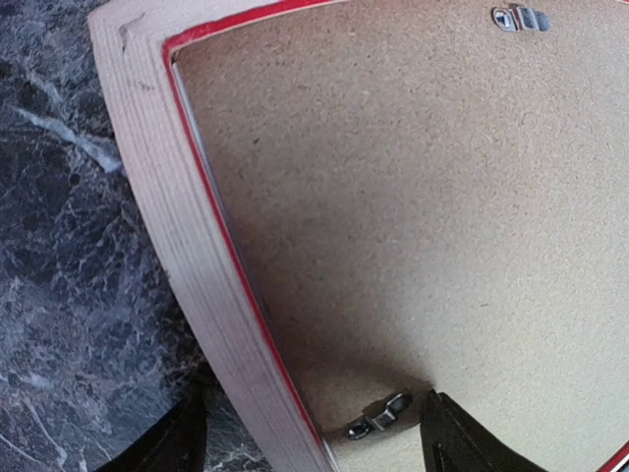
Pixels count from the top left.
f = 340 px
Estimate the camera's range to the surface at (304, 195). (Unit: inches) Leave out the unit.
3.0
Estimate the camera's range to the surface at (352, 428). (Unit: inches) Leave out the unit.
3.7
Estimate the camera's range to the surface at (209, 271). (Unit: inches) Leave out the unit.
2.7
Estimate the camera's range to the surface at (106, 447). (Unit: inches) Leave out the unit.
3.7
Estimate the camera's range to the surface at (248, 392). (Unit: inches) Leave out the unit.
2.9
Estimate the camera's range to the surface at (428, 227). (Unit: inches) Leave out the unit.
3.3
